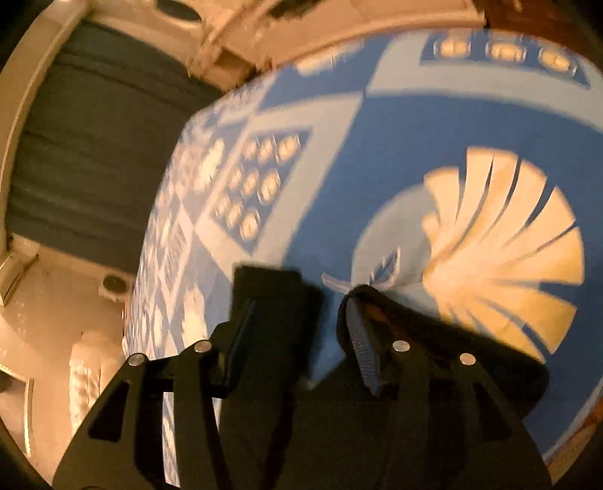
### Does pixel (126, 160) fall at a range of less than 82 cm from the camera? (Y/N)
N.

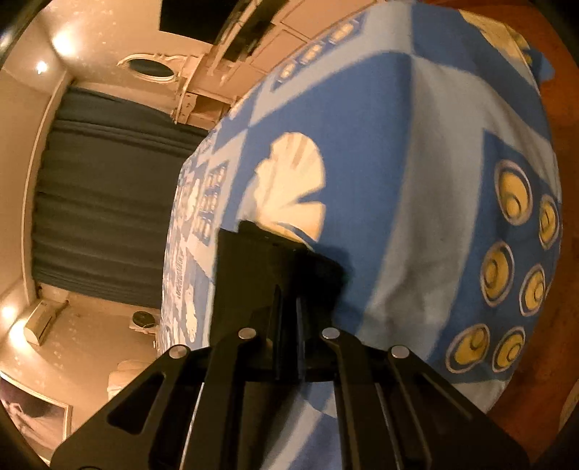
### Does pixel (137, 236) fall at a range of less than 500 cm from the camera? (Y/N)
Y.

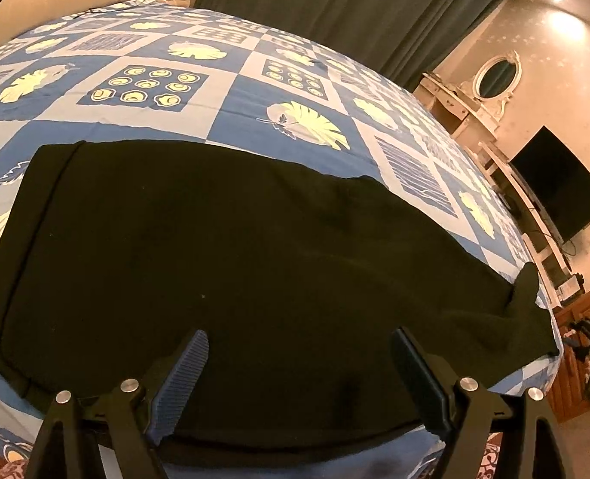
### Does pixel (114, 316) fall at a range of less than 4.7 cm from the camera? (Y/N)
N.

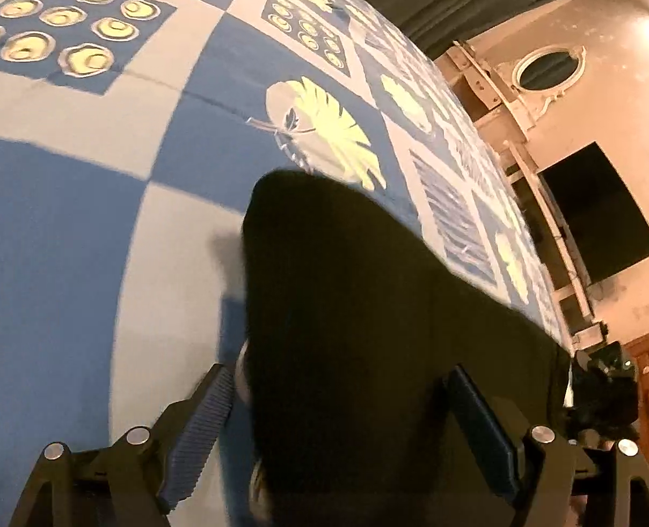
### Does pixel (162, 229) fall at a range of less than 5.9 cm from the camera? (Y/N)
N.

